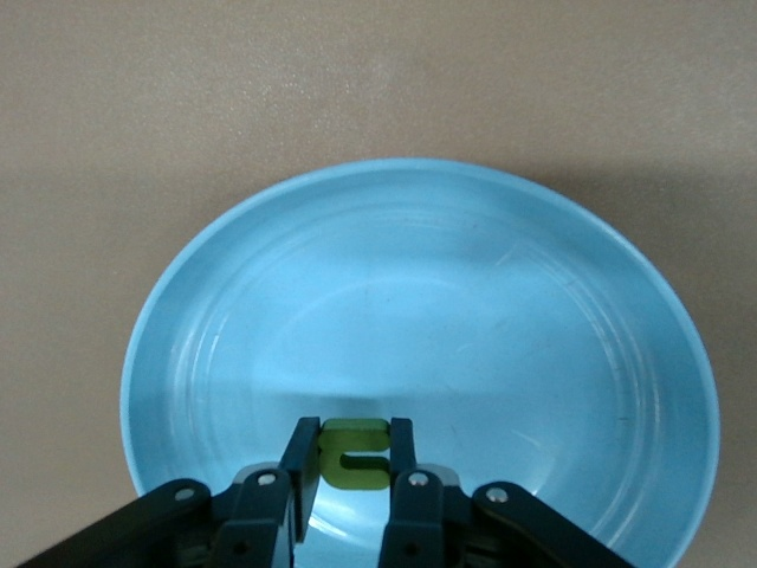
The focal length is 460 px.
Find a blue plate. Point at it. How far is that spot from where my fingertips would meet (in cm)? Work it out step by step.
Where the fingertips would meet: at (353, 462), depth ~ 16.4 cm
Blue plate: at (451, 296), depth ~ 15.9 cm
Ahead = object depth - fingertip depth = 15.9 - 16.4 = -0.5 cm
Right of the fingertips ~ 3.4 cm
Down from the fingertips ~ -6.0 cm
Distance = sqrt(ahead**2 + right**2 + down**2) = sqrt((-0.5)**2 + 3.4**2 + (-6.0)**2) = 6.9 cm
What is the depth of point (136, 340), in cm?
15.1
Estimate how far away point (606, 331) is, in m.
0.153
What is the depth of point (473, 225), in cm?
14.7
